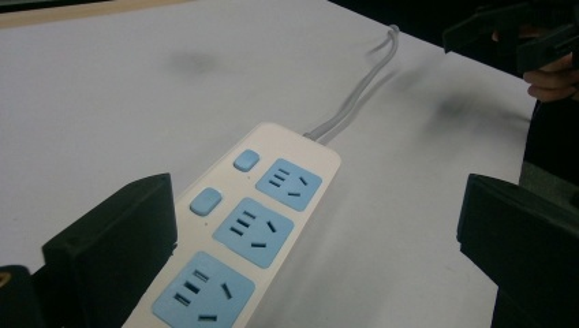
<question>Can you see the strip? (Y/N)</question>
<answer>Y</answer>
